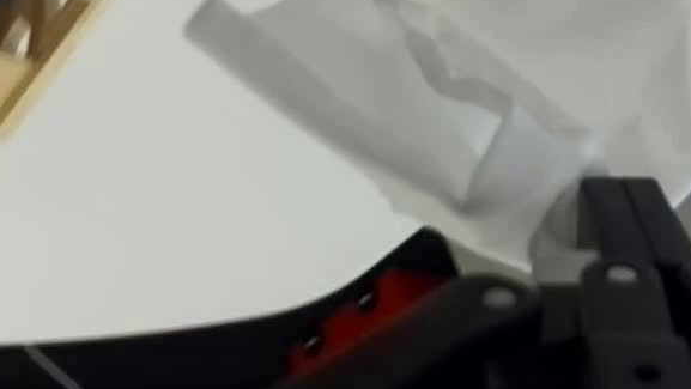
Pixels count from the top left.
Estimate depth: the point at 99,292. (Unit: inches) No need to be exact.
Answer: 39 in.
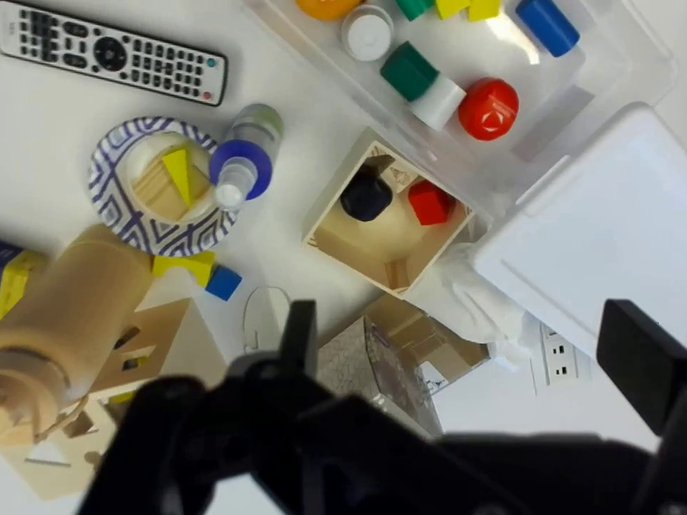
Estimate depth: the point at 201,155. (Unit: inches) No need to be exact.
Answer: 21 in.
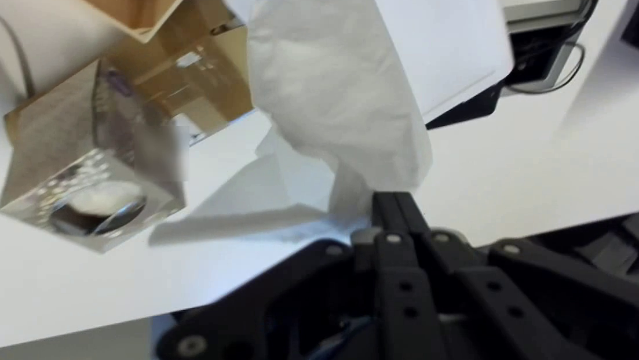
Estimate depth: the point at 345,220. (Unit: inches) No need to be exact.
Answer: 7 in.
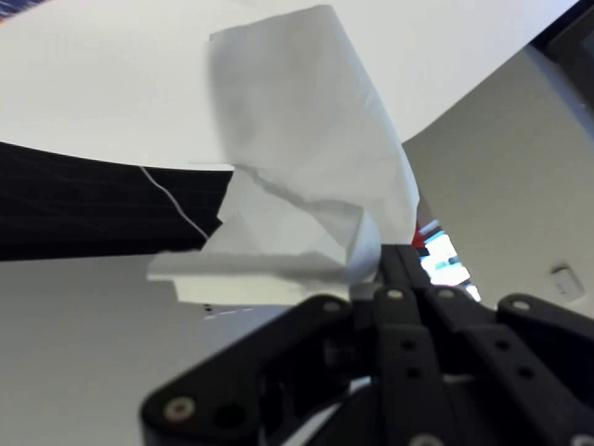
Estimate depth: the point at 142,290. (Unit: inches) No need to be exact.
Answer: 113 in.
